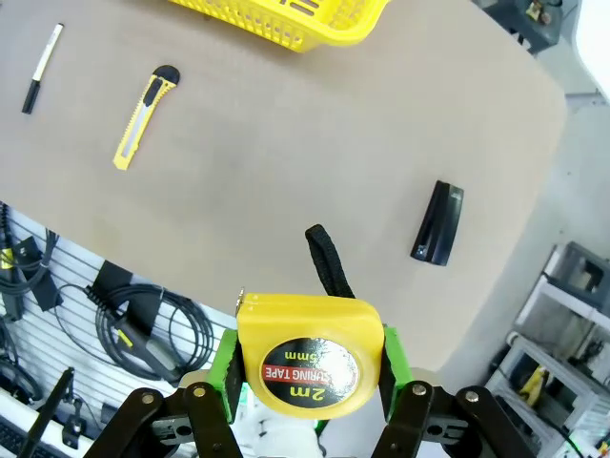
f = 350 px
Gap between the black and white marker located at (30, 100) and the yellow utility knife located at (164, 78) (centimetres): 16.0
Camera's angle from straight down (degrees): 16
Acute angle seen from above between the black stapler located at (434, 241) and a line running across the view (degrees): 73
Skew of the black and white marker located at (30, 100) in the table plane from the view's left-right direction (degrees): 68
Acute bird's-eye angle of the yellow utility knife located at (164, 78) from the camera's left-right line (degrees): 56
